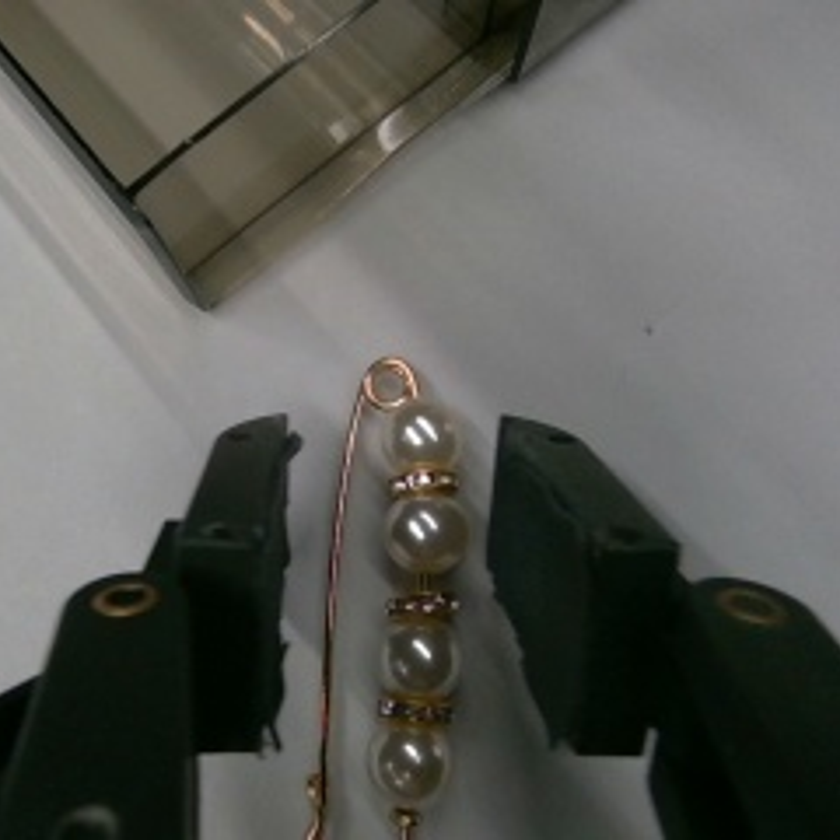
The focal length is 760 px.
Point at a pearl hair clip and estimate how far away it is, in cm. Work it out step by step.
Pixel: (425, 533)
Opposite edges: (379, 788), (413, 373)
Apparent span = √((413 - 379)² + (788 - 373)²) = 416 px
Physical span ≈ 5.8 cm
Depth = focal length × physical span / apparent span = 760 × 5.8 / 416 = 10.6 cm
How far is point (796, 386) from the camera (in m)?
0.114
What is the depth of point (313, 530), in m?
0.111
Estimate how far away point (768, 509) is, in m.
0.110
